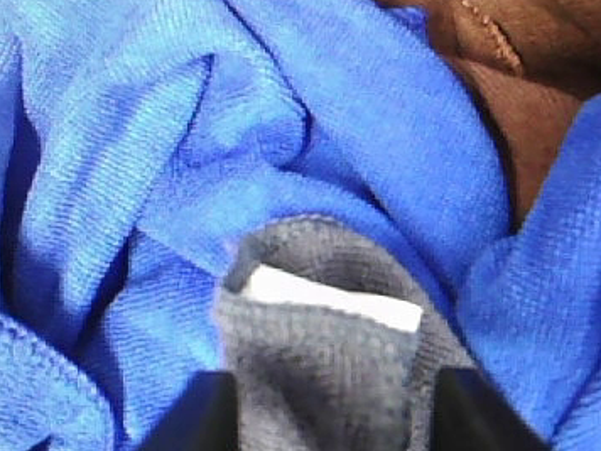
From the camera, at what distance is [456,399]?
4.38 inches

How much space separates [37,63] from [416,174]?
8.6cm

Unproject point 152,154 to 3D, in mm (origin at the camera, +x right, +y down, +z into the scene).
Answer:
(-31, -15, 178)

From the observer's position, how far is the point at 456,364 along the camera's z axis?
0.152m

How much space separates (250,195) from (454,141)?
42 mm

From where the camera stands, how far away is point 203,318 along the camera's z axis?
17.2 cm

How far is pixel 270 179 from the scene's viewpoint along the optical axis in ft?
0.542

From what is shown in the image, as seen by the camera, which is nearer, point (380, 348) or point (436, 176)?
point (380, 348)

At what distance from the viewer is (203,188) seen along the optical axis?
0.173 meters

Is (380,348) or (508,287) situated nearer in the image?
(380,348)

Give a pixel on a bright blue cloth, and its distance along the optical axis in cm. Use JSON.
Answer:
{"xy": [218, 98], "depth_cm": 17.6}

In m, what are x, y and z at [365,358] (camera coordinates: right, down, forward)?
(0.009, 0.018, 0.115)

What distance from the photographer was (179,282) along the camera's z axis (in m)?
0.176

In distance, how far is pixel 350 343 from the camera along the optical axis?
0.116m

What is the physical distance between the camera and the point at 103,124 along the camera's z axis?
175mm

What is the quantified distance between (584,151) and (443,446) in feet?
0.183

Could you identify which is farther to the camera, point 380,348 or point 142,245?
point 142,245

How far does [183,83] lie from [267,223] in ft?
0.118
